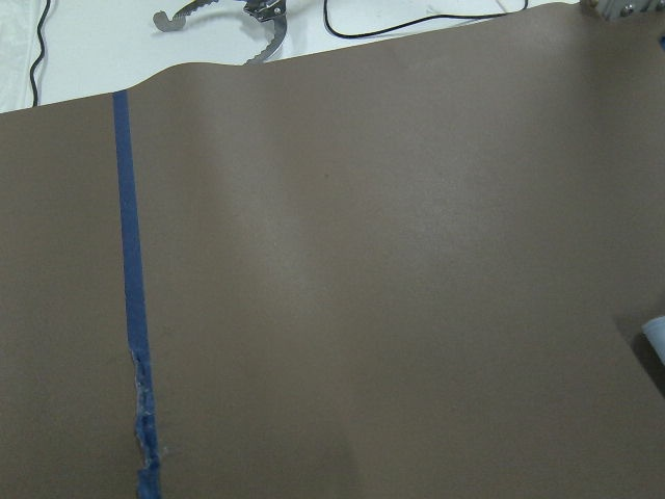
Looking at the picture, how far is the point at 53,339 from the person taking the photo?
9.83 inches

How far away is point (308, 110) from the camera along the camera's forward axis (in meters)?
0.334

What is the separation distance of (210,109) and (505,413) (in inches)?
10.39

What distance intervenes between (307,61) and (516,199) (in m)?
0.184

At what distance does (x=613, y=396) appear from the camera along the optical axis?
0.231 metres

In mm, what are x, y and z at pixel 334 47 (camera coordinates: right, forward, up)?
(1, 542, 230)

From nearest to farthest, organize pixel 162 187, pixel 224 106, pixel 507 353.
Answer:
pixel 507 353
pixel 162 187
pixel 224 106

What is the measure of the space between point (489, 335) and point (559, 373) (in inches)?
1.45

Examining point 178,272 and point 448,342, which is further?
point 178,272

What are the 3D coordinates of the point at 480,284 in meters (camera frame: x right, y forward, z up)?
(0.080, 0.264, -0.017)

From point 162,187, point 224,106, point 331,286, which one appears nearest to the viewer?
point 331,286

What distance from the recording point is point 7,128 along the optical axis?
329mm

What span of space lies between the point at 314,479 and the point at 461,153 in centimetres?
21.3

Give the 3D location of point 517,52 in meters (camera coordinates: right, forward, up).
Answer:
(0.139, 0.363, 0.150)

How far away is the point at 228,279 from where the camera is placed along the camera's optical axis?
267 millimetres

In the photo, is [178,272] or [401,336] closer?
[401,336]

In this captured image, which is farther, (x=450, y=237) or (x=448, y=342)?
(x=450, y=237)

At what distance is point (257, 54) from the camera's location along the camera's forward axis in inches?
20.64

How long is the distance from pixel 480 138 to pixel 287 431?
219 millimetres

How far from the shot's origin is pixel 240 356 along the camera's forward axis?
24.4cm

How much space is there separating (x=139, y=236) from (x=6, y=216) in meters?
0.085

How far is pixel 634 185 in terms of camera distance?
0.297 meters

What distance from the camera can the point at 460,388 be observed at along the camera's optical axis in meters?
0.234
